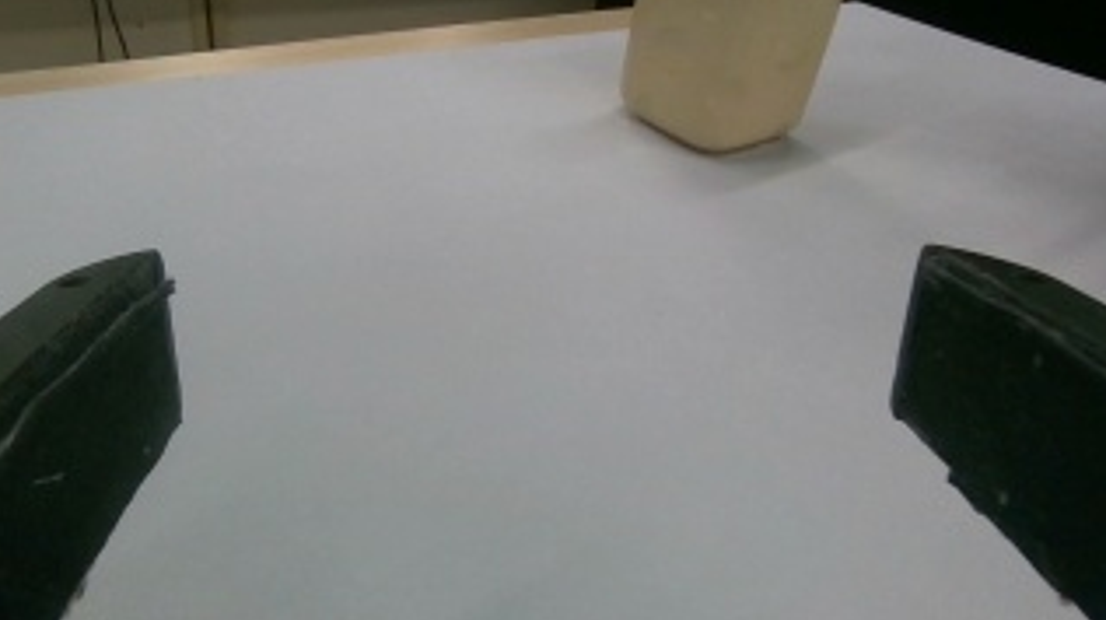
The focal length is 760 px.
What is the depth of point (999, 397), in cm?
8.0
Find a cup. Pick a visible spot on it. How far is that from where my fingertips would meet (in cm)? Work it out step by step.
Where the fingertips would meet: pixel (524, 279), depth ≈ 11.4 cm
Cup: pixel (736, 26), depth ≈ 35.3 cm
Forward = object depth - fingertip depth = 35.3 - 11.4 = 23.9 cm
Right of the fingertips ≈ 12.0 cm
Down from the fingertips ≈ -10.2 cm
Distance = √(forward² + right² + down²) = √(23.9² + 12.0² + (-10.2)²) = 28.6 cm
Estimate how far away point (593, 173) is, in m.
0.368
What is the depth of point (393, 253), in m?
0.298
